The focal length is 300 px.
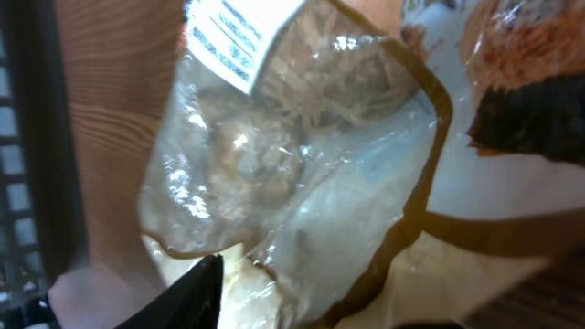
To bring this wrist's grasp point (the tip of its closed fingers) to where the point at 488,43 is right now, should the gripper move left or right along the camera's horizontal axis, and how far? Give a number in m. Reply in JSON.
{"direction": "right", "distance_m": 0.050}

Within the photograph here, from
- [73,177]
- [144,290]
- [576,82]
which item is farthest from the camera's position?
[73,177]

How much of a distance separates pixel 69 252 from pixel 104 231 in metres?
0.093

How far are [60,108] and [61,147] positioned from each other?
0.044 meters

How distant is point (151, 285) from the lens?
0.763ft

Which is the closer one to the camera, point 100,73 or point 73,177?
point 100,73

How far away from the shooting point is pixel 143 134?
205mm

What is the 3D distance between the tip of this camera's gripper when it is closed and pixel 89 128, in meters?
0.273

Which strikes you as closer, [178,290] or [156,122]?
[178,290]

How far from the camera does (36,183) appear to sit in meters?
0.306

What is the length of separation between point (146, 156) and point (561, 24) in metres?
0.215

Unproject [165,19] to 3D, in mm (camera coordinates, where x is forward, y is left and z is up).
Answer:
(167, 70, 82)

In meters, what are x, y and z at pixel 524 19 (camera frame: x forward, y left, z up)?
(0.068, -0.055, 0.033)

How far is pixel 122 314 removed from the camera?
0.957 ft

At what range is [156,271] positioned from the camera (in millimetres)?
222

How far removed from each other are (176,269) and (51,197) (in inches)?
11.26

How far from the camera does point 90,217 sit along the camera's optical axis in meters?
0.316

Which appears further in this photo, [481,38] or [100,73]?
[100,73]

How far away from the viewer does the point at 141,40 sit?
0.190 meters

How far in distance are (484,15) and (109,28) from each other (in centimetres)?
24.2

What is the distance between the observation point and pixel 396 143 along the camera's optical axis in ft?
0.262

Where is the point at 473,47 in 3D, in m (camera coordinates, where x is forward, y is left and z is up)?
(0.075, -0.047, 0.030)

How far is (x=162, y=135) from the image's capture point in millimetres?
188

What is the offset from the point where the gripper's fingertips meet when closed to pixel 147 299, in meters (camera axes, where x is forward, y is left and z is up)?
(0.148, 0.117, -0.078)

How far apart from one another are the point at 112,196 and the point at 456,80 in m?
0.278

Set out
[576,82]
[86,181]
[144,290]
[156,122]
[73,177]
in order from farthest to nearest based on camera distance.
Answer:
[73,177] > [86,181] > [144,290] > [156,122] > [576,82]

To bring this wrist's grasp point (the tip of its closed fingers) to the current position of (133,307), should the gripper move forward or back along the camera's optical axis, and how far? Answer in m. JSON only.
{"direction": "forward", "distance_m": 0.172}
